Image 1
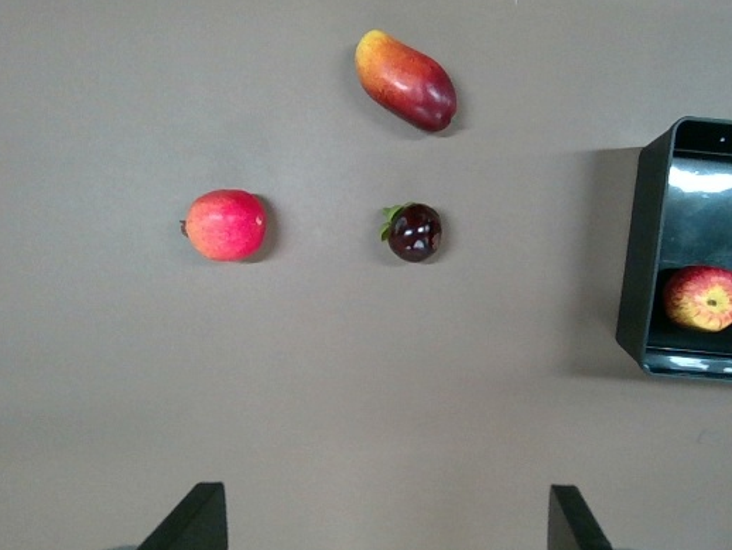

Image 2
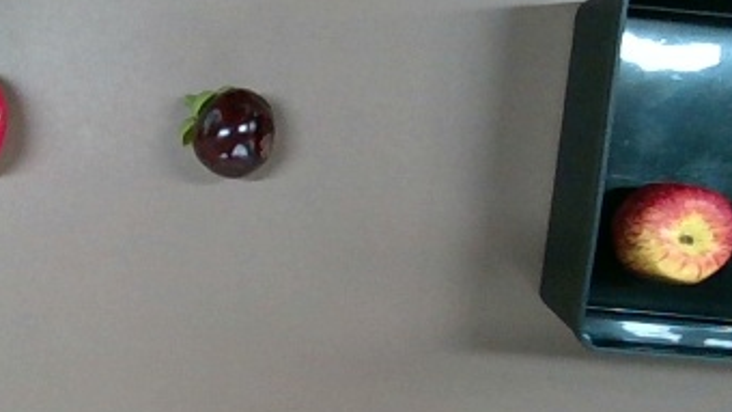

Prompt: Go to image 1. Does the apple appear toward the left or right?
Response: right

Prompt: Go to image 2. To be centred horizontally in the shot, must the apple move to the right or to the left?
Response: left

